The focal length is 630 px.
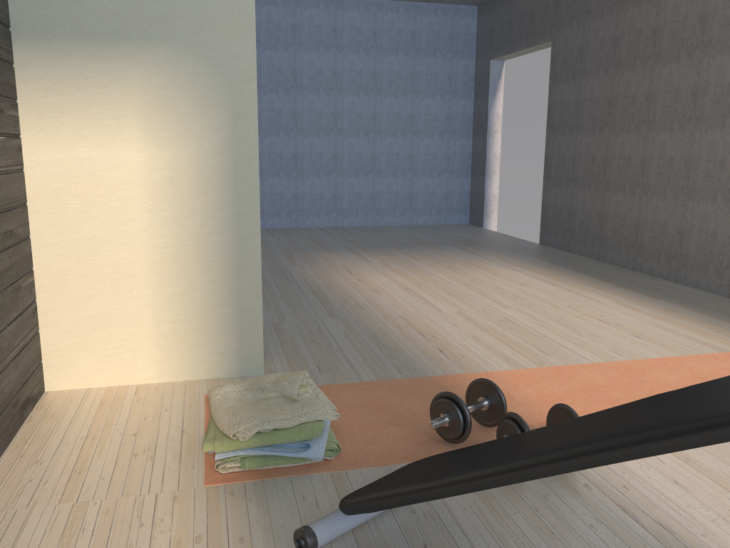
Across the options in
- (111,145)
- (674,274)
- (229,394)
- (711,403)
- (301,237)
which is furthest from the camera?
(301,237)

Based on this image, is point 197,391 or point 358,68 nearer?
point 197,391

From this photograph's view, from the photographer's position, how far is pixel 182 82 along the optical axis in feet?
8.09

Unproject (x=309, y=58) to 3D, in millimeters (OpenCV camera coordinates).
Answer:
(-667, -2596, 7637)

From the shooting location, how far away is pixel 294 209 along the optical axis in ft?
26.0

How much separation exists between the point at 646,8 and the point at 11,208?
4.79 metres

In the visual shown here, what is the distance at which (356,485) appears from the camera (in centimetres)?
186

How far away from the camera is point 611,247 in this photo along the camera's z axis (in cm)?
553

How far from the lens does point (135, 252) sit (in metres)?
2.54

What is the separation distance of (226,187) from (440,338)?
1.40 m

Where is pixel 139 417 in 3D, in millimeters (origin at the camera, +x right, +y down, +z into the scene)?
(-827, 526, 2317)

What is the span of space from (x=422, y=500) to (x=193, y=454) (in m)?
0.99

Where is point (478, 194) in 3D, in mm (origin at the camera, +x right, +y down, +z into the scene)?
(1474, -1030, 8196)

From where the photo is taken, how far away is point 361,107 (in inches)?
311

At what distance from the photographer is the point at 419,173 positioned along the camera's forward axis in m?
8.23

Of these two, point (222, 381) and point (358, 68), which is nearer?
point (222, 381)

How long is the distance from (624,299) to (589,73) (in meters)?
2.51

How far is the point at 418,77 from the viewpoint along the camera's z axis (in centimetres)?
799

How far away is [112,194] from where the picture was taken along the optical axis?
2.48 m

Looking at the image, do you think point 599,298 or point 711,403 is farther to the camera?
point 599,298

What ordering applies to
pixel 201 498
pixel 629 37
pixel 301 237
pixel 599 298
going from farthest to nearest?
pixel 301 237
pixel 629 37
pixel 599 298
pixel 201 498

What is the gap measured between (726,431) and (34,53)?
2472 millimetres

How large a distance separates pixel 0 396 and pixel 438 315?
2.40 m
